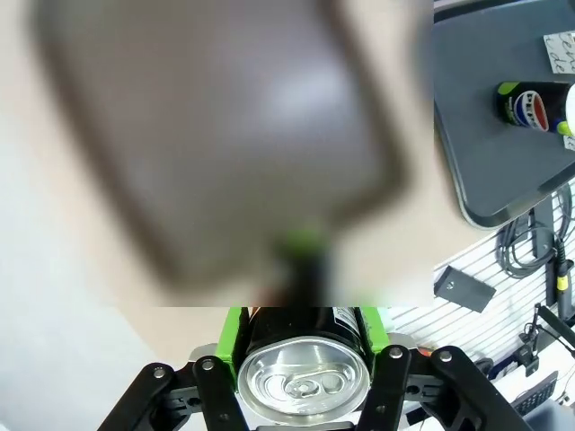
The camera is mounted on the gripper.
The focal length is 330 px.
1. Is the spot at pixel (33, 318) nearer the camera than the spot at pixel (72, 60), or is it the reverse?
spot at pixel (72, 60)
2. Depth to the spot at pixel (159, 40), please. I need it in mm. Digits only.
264
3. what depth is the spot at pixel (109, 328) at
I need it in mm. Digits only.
432
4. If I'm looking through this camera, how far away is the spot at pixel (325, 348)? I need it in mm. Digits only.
116
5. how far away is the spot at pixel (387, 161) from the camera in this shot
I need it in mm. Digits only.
320
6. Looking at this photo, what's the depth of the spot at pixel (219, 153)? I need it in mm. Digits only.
308
